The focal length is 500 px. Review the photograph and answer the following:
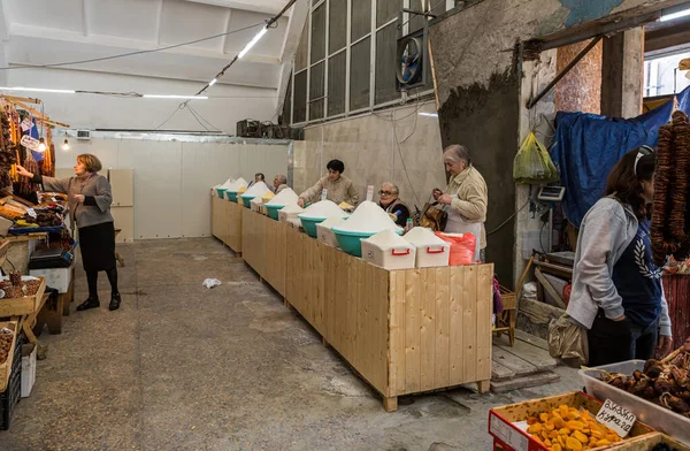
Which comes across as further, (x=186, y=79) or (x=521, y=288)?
(x=186, y=79)

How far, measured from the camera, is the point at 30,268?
4.53m

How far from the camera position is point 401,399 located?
334cm

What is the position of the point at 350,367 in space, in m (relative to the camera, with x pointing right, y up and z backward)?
(0.04, -1.13, -3.94)

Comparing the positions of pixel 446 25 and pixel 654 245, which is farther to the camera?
pixel 446 25

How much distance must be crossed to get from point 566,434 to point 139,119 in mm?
13163

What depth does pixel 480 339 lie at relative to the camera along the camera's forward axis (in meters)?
3.43

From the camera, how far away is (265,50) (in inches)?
511

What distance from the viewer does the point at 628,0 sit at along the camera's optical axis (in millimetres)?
3672

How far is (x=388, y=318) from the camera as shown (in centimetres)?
312

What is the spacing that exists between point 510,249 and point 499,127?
4.12 ft

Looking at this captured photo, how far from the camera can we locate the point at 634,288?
217 centimetres

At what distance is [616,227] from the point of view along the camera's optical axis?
210 cm

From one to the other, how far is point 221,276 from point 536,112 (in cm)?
478

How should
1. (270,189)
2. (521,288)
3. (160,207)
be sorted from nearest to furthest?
(521,288), (270,189), (160,207)

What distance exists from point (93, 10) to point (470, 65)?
30.4 feet

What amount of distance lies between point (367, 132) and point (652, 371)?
7527mm

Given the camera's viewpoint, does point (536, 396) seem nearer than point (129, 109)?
Yes

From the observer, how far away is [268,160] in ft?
39.8

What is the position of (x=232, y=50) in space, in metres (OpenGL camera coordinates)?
(-2.87, 4.50, -12.70)

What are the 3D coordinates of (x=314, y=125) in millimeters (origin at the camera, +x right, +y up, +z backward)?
(-706, 2303, -11469)

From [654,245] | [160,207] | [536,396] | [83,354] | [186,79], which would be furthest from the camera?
[186,79]

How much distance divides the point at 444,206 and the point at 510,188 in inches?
42.1
